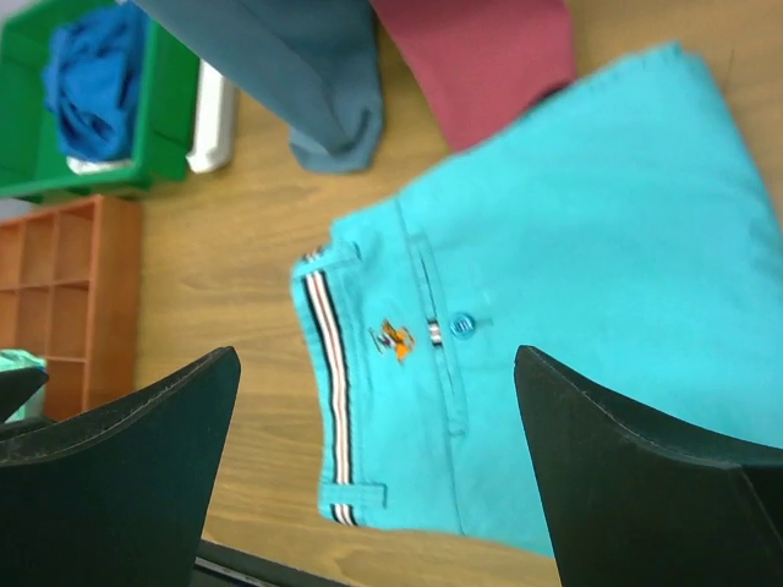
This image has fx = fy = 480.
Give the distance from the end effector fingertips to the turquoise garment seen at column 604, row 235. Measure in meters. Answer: It measures 0.177 m.
